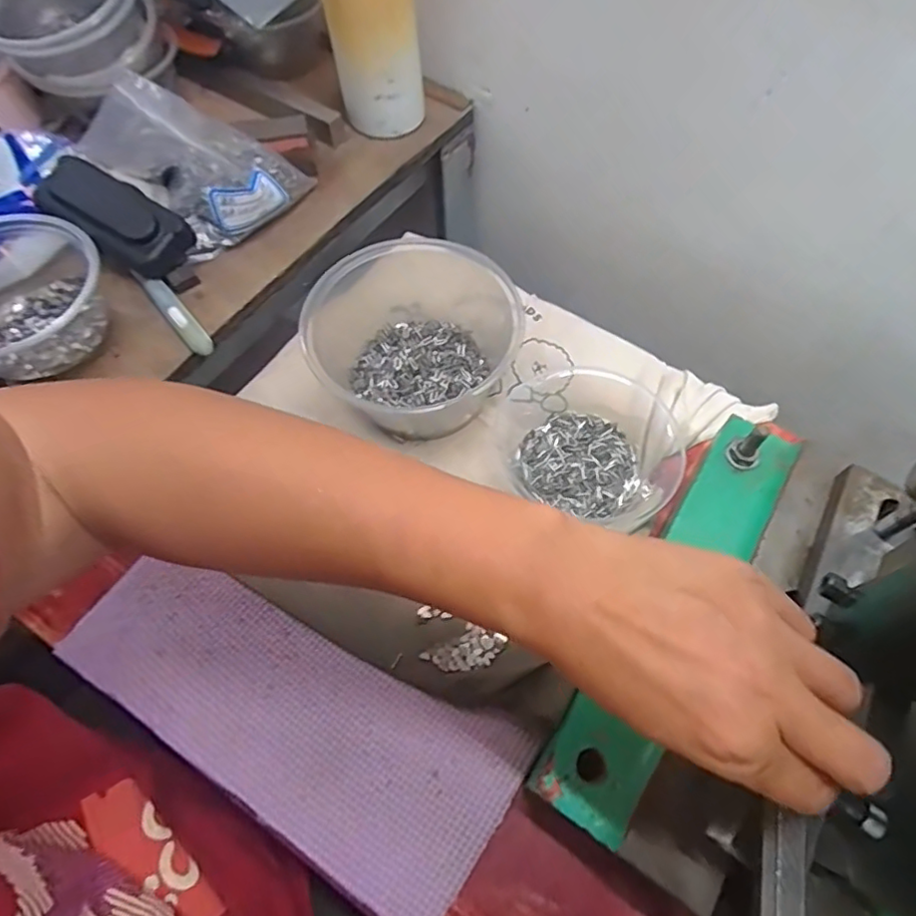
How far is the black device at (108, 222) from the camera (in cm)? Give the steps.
Endpoints: (46, 175), (184, 263)
Actual size ≈ 11.7 cm
Size in pixels = √((184 - 46)² + (263 - 175)²) = 164 px
Focal length ≈ 600 px
Distance = focal length × actual size / size in pixels = 600 × 11.7 / 164 = 42.8 cm
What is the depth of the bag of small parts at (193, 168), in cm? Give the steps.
Endpoints: (100, 102), (268, 225)
Actual size ≈ 15.4 cm
Size in pixels = √((268 - 100)² + (225 - 102)²) = 208 px
Distance = focal length × actual size / size in pixels = 600 × 15.4 / 208 = 44.4 cm
